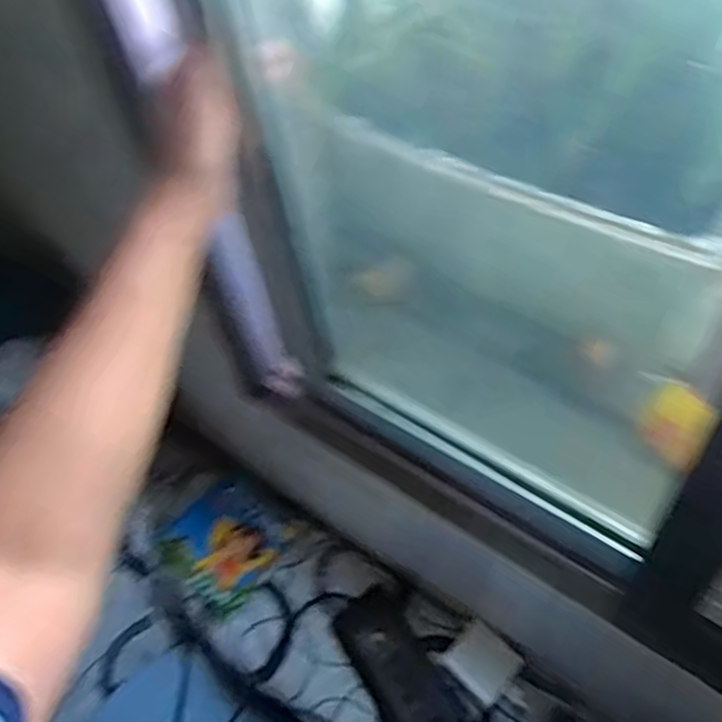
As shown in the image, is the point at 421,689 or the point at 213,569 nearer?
the point at 421,689

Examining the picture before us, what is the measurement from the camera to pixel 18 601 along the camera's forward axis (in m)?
0.35

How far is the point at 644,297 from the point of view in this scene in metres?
0.66

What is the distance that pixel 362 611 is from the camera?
0.87m

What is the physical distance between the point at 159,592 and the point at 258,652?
14.5 centimetres

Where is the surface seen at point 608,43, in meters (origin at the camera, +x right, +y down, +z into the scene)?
(0.259, -0.332, 0.678)

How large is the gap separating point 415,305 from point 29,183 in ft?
1.46

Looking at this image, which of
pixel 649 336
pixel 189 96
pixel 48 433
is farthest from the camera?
pixel 649 336

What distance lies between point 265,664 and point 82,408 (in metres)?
0.59

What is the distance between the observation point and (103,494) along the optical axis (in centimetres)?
40.1

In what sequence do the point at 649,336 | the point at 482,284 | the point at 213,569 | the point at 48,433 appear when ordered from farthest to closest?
the point at 213,569 > the point at 482,284 > the point at 649,336 > the point at 48,433

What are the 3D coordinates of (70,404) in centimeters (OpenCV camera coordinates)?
(-14.7, 1.9, 38.2)

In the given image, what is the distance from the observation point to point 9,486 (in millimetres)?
371

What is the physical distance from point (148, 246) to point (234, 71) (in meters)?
0.12

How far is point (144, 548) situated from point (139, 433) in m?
0.56

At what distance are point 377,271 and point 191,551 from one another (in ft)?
1.37

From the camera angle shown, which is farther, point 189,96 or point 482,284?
point 482,284

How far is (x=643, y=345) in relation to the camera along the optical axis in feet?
2.23

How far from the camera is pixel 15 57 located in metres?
0.61

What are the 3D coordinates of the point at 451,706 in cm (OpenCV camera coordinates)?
(9.9, 35.8, 80.3)

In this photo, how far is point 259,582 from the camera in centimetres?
91.8

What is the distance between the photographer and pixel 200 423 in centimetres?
93.1

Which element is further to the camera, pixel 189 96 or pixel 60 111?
pixel 60 111
